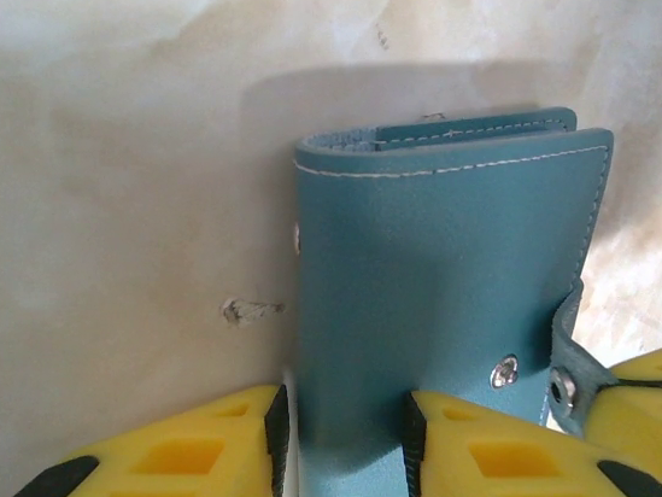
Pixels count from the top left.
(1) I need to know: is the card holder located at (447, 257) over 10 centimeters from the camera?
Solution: Nope
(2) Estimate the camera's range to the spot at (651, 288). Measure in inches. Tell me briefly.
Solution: In camera coordinates, the spot at (651, 288) has a depth of 7.4 inches.
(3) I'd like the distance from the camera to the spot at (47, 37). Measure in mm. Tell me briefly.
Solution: The spot at (47, 37) is at a depth of 57 millimeters.
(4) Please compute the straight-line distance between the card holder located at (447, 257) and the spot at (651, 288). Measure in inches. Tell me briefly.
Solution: Going straight from the card holder located at (447, 257) to the spot at (651, 288) covers 6.0 inches.
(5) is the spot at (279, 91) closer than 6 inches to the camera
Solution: Yep
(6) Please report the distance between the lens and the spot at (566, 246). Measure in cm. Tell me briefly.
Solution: The range from the camera to the spot at (566, 246) is 9.9 centimeters.
